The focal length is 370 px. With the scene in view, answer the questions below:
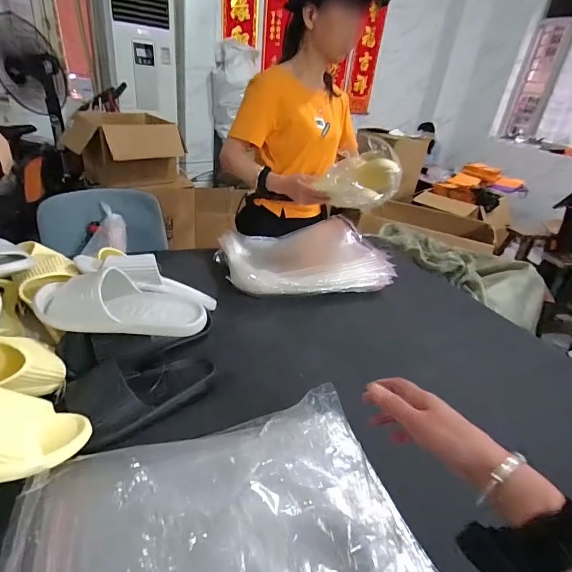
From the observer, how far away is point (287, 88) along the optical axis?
3.392ft

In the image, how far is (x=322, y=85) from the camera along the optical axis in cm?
111.0

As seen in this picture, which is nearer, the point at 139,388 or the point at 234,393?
the point at 139,388

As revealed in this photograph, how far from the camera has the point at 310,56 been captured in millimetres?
1064

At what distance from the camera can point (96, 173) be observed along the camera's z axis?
6.894 feet

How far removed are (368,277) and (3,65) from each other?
2.44m

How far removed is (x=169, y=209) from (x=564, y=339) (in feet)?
8.30

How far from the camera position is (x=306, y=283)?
2.864 feet

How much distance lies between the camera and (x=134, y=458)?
17.20 inches

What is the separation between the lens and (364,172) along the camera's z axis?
0.92 metres

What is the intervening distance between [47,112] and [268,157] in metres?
1.91

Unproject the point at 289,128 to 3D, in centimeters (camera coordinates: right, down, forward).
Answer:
(1.1, -45.7, 107.1)

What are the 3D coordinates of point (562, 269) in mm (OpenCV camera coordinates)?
(1654, -99, 2208)

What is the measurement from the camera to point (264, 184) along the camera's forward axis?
105.2 centimetres

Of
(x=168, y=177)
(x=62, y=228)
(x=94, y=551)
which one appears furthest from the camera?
(x=168, y=177)

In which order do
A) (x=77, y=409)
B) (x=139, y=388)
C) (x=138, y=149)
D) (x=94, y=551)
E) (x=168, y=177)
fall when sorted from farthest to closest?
(x=168, y=177), (x=138, y=149), (x=139, y=388), (x=77, y=409), (x=94, y=551)

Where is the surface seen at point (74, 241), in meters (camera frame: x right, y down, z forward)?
(-0.856, -0.181, 1.490)

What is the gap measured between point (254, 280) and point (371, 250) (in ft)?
1.24

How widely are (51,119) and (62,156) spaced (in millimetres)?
229

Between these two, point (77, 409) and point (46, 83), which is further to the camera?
point (46, 83)

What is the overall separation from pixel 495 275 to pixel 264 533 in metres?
1.09

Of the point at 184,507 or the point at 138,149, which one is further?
the point at 138,149

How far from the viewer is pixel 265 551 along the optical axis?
41.0 centimetres
